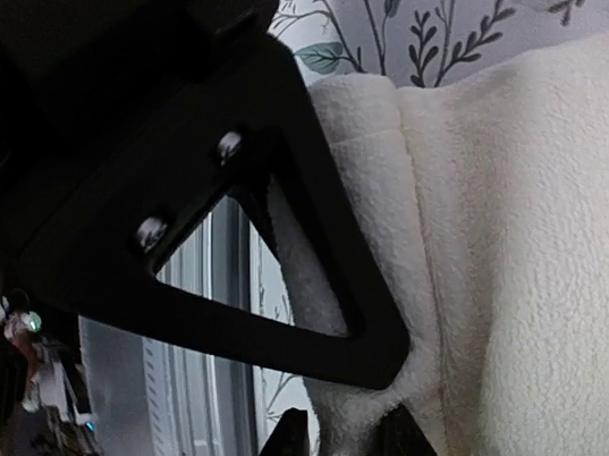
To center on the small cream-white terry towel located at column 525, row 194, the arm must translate right.
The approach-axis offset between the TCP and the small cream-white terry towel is 1.2 cm.
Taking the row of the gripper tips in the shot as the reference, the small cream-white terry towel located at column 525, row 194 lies above it.
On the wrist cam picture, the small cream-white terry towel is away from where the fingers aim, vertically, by 6.0 cm up.
